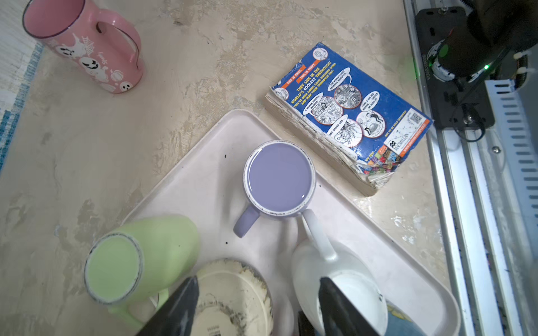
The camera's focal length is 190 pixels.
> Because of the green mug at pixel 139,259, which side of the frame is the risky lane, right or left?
Left.
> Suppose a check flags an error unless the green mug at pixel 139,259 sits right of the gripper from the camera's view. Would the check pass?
No.
